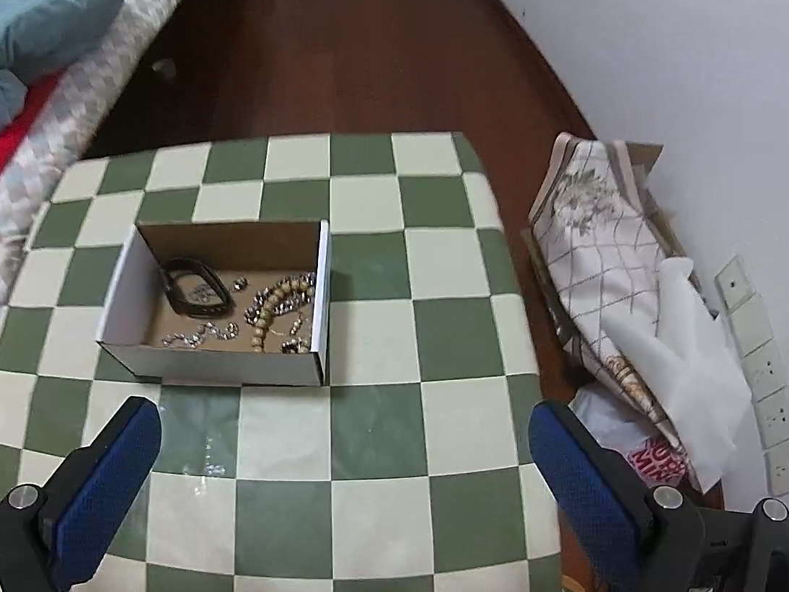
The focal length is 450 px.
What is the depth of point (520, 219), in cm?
105.4
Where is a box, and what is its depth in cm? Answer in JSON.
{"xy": [265, 251], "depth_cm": 40.4}
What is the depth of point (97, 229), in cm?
47.1
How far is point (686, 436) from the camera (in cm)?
47.3
